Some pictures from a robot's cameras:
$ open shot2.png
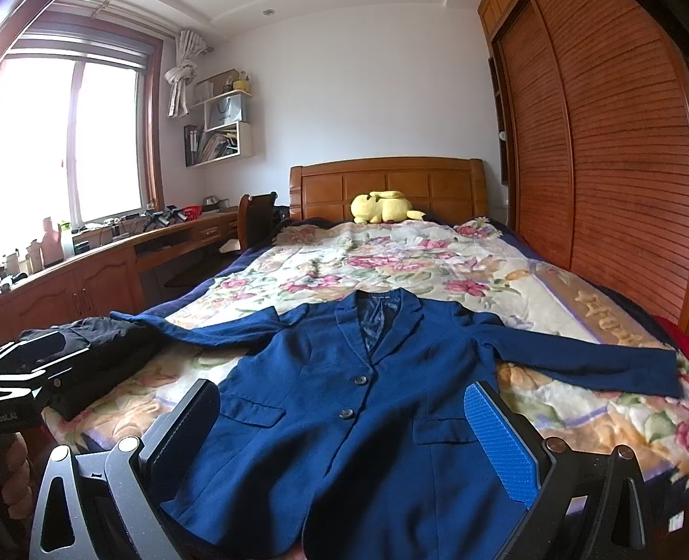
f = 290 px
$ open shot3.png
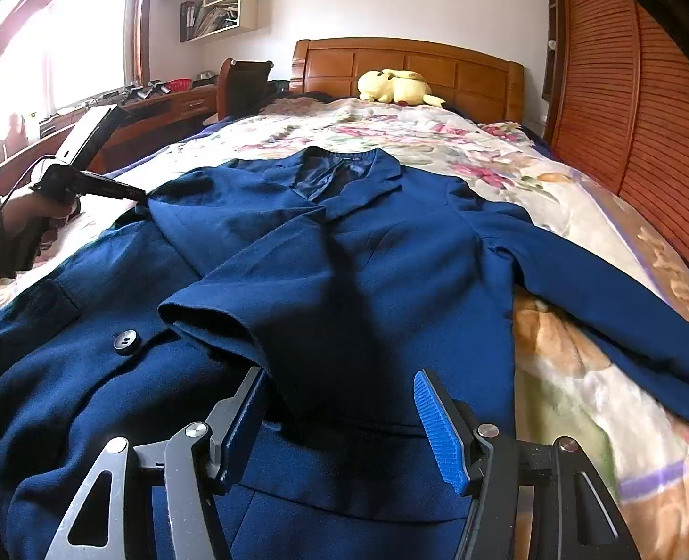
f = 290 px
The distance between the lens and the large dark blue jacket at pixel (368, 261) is 24 centimetres.
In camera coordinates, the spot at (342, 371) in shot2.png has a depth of 47 centimetres.
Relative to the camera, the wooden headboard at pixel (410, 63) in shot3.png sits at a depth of 138 centimetres.
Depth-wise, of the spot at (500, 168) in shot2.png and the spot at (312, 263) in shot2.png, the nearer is the spot at (312, 263) in shot2.png.
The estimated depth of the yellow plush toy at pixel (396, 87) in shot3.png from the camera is 127 centimetres.
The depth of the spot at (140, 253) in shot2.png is 130 centimetres.
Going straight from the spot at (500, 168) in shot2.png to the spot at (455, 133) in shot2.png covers 41 centimetres.
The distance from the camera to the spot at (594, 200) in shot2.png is 74 centimetres.
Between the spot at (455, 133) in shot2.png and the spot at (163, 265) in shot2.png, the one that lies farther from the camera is the spot at (455, 133) in shot2.png.
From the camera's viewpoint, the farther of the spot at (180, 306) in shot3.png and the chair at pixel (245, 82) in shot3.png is the chair at pixel (245, 82) in shot3.png.
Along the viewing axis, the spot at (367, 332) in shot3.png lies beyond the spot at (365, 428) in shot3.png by 5 centimetres.
